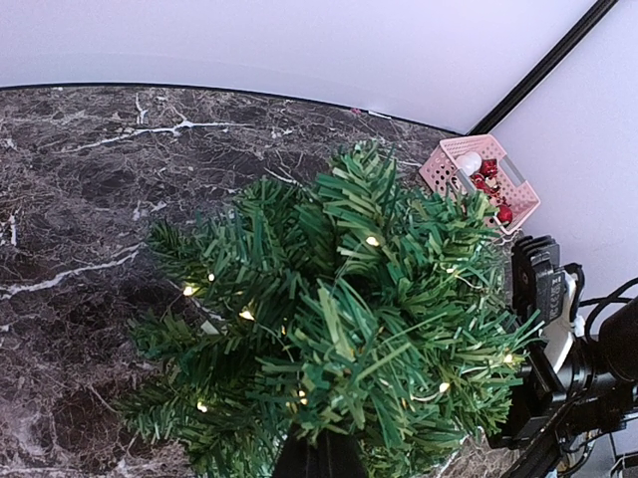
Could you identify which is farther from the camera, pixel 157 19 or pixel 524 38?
pixel 524 38

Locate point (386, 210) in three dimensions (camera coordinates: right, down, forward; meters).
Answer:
(0.032, -0.013, 0.144)

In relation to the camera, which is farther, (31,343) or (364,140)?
(364,140)

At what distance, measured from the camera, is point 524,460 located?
397 millimetres

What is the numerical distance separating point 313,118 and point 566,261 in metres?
0.709

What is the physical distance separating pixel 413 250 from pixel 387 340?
0.127 feet

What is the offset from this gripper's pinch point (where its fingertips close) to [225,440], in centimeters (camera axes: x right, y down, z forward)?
(-3.9, 3.3, 3.6)

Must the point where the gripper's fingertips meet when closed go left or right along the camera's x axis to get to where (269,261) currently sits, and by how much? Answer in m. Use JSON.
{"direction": "left", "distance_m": 0.021}

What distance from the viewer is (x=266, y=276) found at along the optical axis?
0.153 metres

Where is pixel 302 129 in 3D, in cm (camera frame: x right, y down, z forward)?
(-1.3, -18.3, 54.7)

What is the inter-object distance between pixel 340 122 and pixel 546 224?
0.604m

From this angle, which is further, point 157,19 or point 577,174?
point 577,174

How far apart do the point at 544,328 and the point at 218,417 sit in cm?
20.1

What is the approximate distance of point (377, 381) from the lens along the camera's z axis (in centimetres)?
9.9

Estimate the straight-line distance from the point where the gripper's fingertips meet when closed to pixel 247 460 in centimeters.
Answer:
6.2

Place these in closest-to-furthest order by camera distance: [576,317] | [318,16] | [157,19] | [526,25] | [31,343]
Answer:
[576,317] → [31,343] → [157,19] → [318,16] → [526,25]

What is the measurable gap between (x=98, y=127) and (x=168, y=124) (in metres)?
0.101

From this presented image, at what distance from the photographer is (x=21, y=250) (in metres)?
0.267

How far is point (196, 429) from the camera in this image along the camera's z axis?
0.133 m

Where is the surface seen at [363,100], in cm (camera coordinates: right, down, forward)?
(11.2, -29.7, 67.9)

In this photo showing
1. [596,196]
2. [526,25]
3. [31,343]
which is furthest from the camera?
[596,196]

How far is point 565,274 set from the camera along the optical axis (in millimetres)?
156

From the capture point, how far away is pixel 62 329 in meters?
0.256

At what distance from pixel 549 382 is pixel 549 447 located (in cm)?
47.8

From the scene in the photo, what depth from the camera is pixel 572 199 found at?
26.68 inches

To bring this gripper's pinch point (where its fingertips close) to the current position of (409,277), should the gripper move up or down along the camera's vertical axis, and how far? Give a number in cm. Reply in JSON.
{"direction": "up", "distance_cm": 3.9}

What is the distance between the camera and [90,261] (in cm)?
30.1
